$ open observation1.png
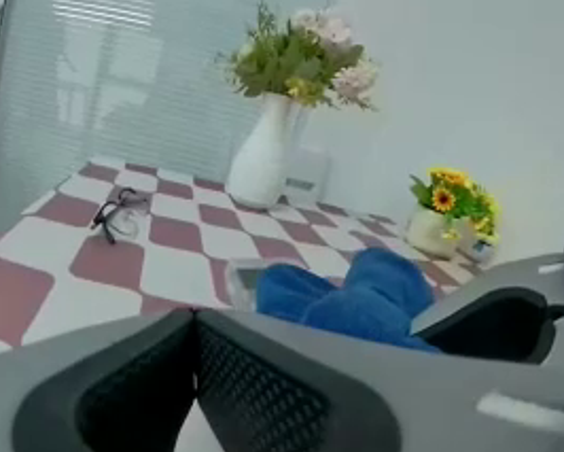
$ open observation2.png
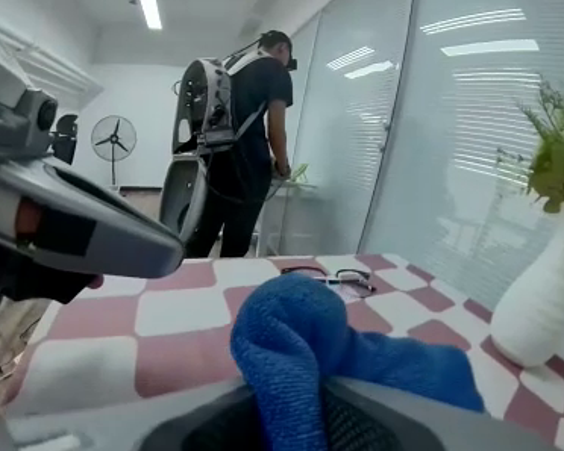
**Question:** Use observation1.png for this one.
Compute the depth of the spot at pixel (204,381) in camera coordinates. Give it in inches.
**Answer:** Approximately 4.2 inches.

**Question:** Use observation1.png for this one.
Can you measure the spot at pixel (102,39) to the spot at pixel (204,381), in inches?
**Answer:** Somewhere around 41.8 inches.

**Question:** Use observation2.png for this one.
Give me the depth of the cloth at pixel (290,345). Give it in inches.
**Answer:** Close to 3.5 inches.

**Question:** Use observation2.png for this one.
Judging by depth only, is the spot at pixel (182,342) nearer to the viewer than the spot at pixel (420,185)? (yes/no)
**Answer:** Yes

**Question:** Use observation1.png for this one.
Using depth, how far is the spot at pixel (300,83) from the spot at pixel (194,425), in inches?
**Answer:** Straight line: 17.7 inches.

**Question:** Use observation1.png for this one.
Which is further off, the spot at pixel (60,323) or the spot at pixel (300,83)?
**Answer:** It would be the spot at pixel (300,83).

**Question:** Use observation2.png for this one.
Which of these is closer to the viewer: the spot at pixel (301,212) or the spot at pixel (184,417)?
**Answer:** The spot at pixel (184,417) is closest.

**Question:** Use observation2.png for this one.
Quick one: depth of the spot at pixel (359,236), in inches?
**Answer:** 46.9 inches or so.

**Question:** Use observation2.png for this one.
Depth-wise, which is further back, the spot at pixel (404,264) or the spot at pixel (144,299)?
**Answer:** The spot at pixel (404,264) is the more distant one.

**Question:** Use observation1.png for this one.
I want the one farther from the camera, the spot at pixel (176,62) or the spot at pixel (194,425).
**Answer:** The spot at pixel (176,62) is more distant.

